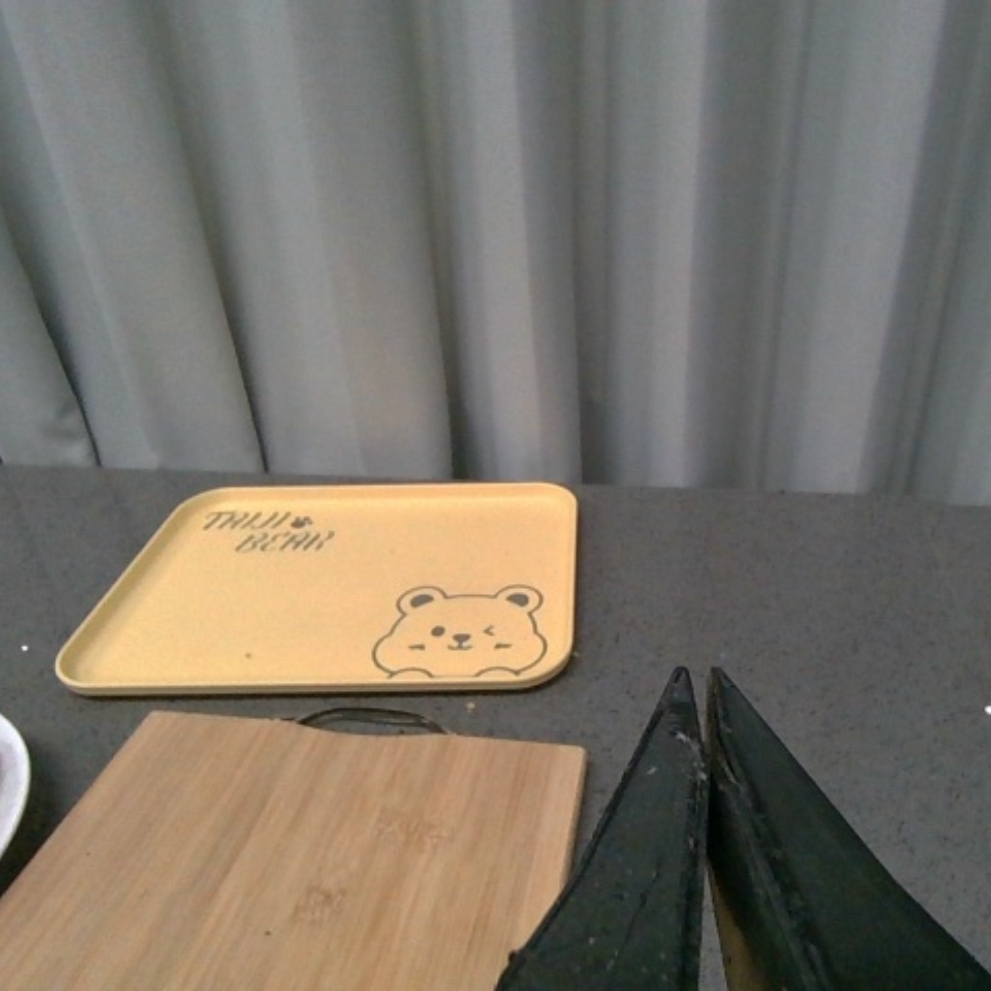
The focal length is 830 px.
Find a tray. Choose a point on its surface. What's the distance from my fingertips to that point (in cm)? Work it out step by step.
Where the fingertips would meet: pixel (672, 690), depth ~ 10.0 cm
Tray: pixel (283, 587), depth ~ 57.5 cm
Ahead = object depth - fingertip depth = 57.5 - 10.0 = 47.5 cm
Right of the fingertips ~ -23.5 cm
Down from the fingertips ~ 3.5 cm
Total distance = sqrt(ahead**2 + right**2 + down**2) = sqrt(47.5**2 + (-23.5)**2 + 3.5**2) = 53.1 cm
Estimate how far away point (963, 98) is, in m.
0.560
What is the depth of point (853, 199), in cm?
58.4
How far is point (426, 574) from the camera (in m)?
0.587
